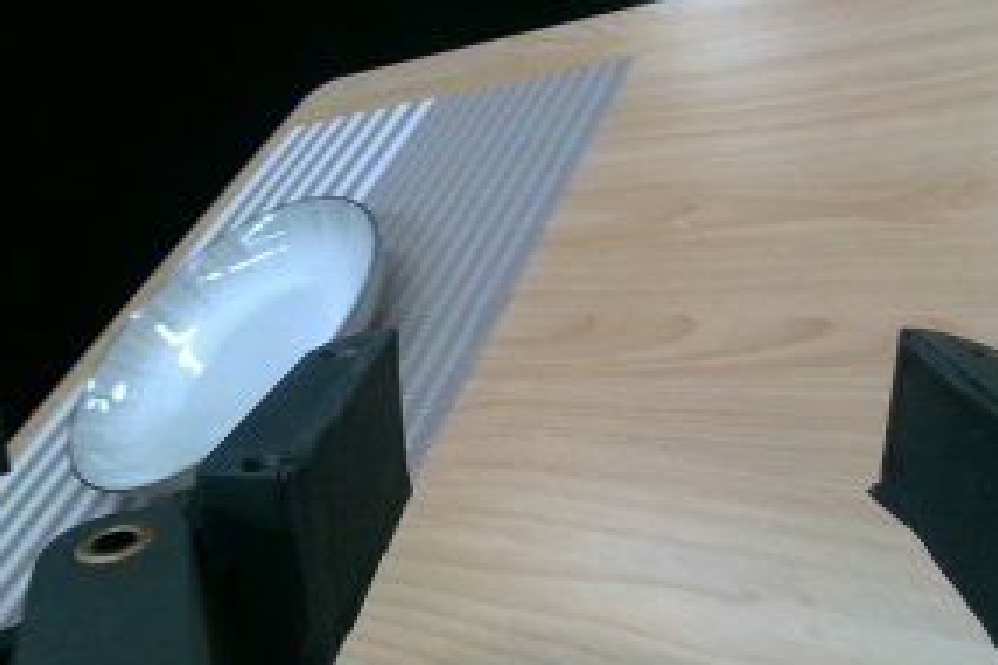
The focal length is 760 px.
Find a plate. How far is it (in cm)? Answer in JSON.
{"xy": [271, 292], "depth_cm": 42.8}
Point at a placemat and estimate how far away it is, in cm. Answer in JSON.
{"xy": [453, 162], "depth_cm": 43.6}
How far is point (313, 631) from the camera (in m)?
0.07
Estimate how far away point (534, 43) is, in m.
0.50
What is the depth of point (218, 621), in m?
0.07
